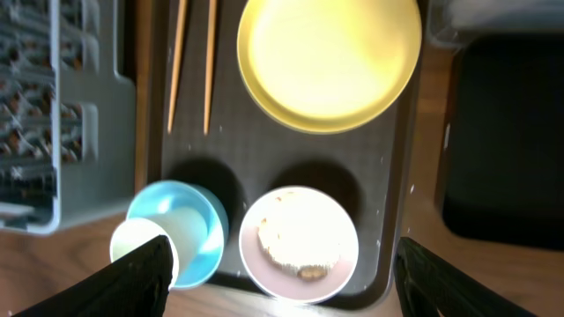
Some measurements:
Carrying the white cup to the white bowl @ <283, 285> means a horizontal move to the right in the frame.
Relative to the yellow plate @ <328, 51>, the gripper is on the left.
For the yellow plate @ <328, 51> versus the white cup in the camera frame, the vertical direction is up.
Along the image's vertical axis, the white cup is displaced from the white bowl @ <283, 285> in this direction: up.
